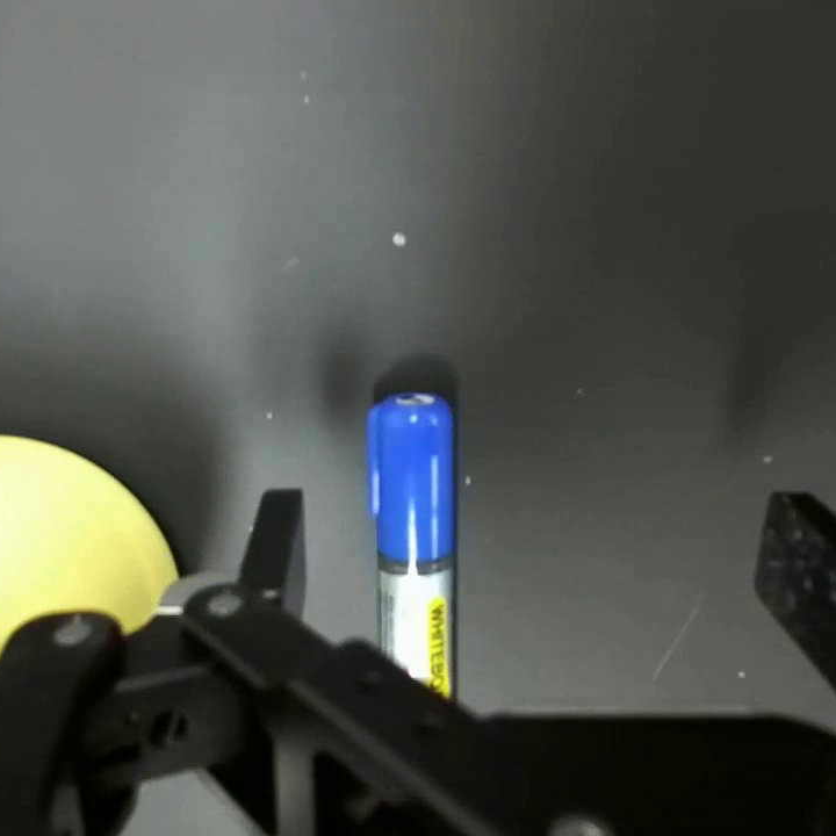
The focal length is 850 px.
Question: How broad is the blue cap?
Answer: Something like 0.7 inches.

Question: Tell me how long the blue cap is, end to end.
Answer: Approximately 1.5 inches.

